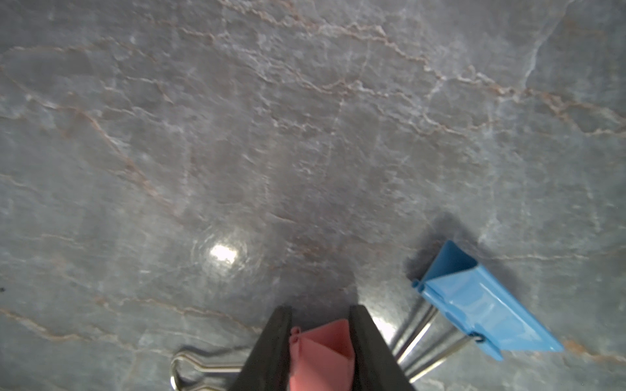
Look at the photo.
Give the depth of pixel (175, 370) relative to the camera. Give it in centimeters. No need to be exact.
10 centimeters
For this image, is the camera closer to pixel (128, 340) or not, when compared with pixel (373, 338)? Answer yes or no.
no
How far does the camera sit from pixel (187, 339)? Give it in centimeters. No need to be exact.
10 centimeters
Could you estimate how far pixel (496, 104) is from the camera? Give it in centimeters. No need to be exact.
9 centimeters
